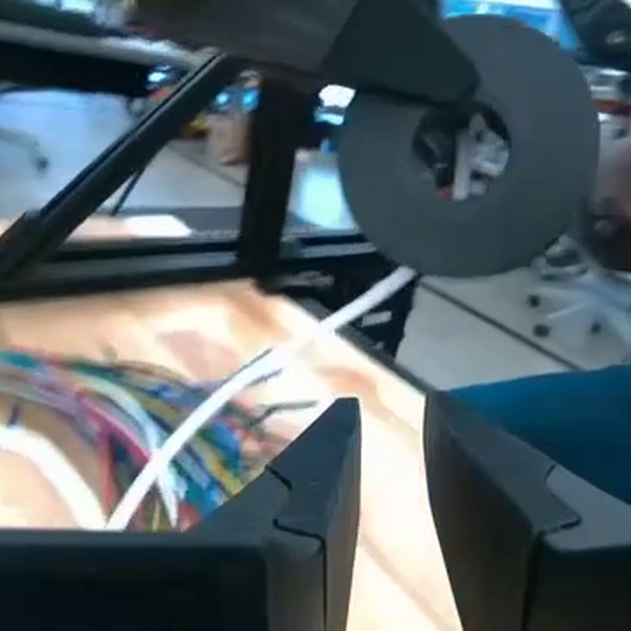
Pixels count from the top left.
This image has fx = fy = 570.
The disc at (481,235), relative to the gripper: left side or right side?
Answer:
right
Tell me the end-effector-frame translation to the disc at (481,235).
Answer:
right: 2.9 cm, then up: 2.4 cm, then forward: 5.9 cm
